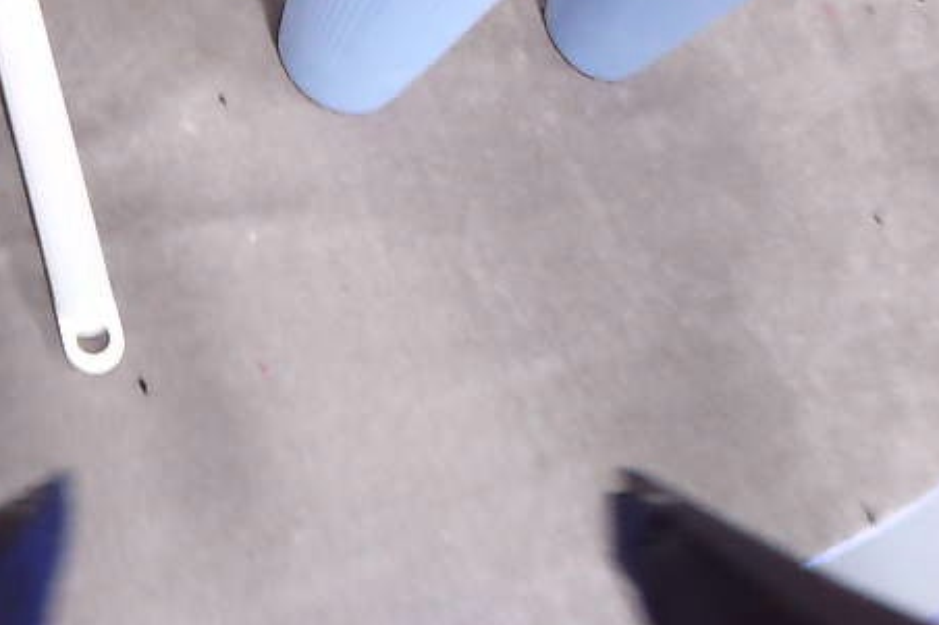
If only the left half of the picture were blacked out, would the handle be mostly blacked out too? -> yes
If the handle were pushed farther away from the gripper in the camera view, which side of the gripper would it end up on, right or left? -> left
